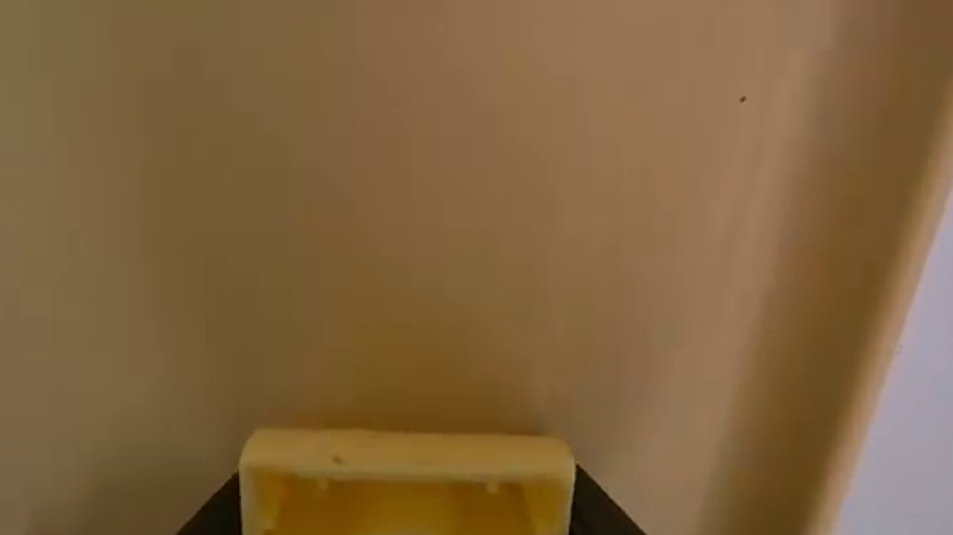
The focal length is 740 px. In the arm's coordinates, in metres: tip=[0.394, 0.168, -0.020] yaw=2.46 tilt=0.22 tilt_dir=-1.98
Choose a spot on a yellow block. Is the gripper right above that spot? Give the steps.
Yellow block: at (411, 513)
Going straight down, the gripper lands at: (402, 502)
Error right in the picture ≈ 0.002 m
Error up in the picture ≈ 0.009 m
Picture right, in the arm's axes = (cos(yaw), sin(yaw)) = (cos(2.46), sin(2.46)) = (-0.777, 0.630)
Picture up, in the arm's axes = (-sin(yaw), cos(yaw)) = (-0.630, -0.777)
Move = error right × picture right + error up × picture up = 0.002 × (-0.777, 0.630) + 0.009 × (-0.630, -0.777) = (-0.007, -0.006) m
Target = tip + move = (0.394, 0.168) + (-0.007, -0.006) = (0.387, 0.162) m
Length of the move = √((-0.007)² + (-0.006)²) = 0.009 m
Lined up (within 0.02 m)? 0.009 < 0.02, so yes
